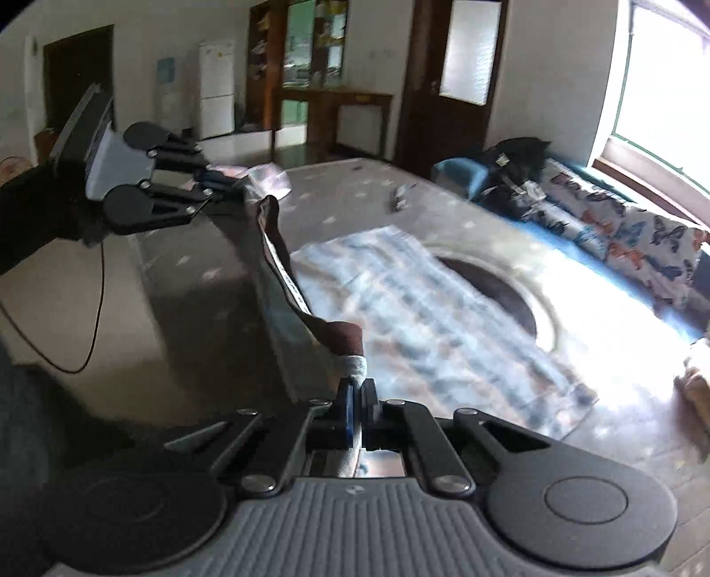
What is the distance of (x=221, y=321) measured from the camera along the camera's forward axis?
0.361 meters

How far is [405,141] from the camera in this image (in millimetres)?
2696

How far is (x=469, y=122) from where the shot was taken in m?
2.195

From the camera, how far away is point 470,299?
428mm

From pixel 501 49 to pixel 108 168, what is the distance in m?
2.494

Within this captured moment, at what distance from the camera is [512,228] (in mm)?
655

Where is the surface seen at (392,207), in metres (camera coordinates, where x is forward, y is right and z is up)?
(0.650, 0.075, 0.203)

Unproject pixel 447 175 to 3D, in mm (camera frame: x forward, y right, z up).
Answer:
(1511, 459, 659)

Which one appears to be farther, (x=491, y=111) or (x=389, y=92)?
(x=389, y=92)

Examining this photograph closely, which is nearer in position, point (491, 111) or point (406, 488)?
point (406, 488)

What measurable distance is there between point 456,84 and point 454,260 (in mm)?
2760

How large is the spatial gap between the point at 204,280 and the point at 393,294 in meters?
0.254

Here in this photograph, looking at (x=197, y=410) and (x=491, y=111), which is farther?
(x=491, y=111)

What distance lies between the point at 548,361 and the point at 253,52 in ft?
17.590

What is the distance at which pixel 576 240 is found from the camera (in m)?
1.434

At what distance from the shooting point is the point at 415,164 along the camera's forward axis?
2756 millimetres

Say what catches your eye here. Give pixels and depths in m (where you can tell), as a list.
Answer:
- black bag (519,160): 1.687 m
- brown neckband (284,262)
- butterfly-print sofa cover (621,235): 1.347 m
- cable (95,333)
- grey table (337,200): 0.650 m
- pale blue patterned cloth (422,311): 0.397 m

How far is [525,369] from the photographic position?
349 mm
